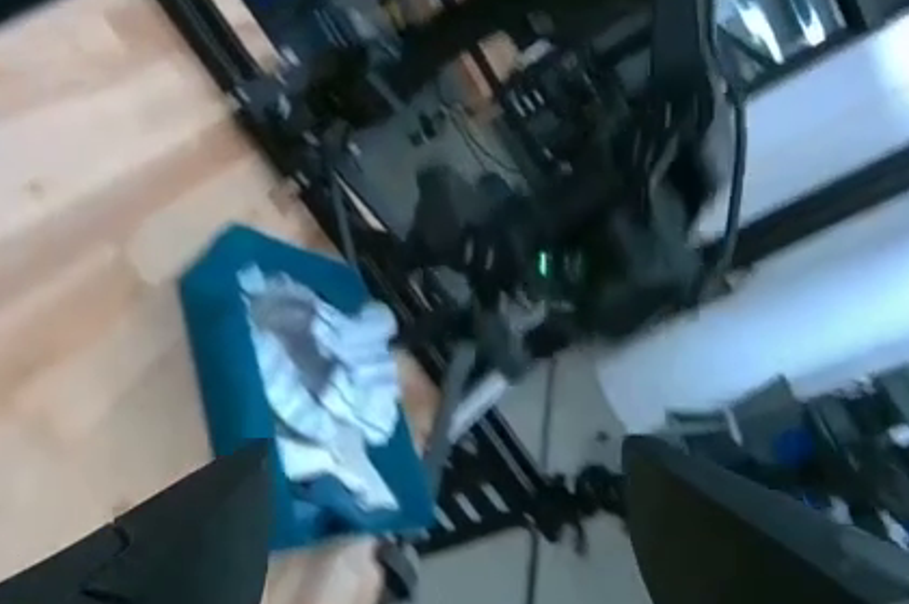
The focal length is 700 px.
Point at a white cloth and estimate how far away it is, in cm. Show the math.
Pixel: (329, 367)
Opposite edges: (314, 293), (365, 505)
Size in the image = sqrt((365 - 314)^2 + (505 - 293)^2) = 218 px
Real size ≈ 18.3 cm
Distance from the camera = focal length * real size / size in the image = 700 * 18.3 / 218 = 58.8 cm
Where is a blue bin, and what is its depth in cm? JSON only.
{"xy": [238, 408], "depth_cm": 51.2}
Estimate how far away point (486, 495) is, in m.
0.94
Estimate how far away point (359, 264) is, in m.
0.83
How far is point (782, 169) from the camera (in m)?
4.46
